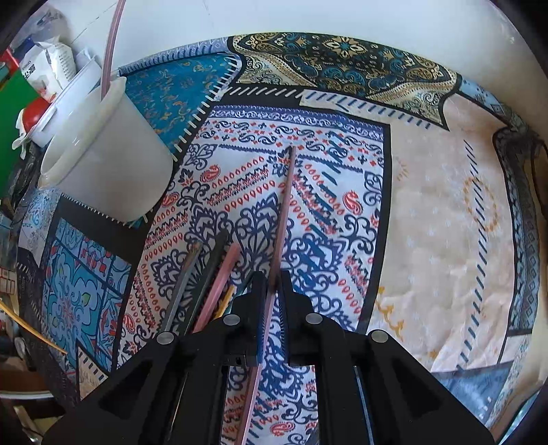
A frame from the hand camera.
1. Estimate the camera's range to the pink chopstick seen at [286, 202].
The pink chopstick seen at [286, 202] sits about 14.4 centimetres away.
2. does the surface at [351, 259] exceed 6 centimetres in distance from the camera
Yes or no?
Yes
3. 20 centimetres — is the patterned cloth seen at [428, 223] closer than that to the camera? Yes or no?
Yes
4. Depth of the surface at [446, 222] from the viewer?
Somewhere near 12.0 centimetres.
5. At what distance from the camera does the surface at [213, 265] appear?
Somewhere near 13.4 centimetres.
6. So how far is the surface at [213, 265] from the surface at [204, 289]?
About 1.8 centimetres, straight-line.
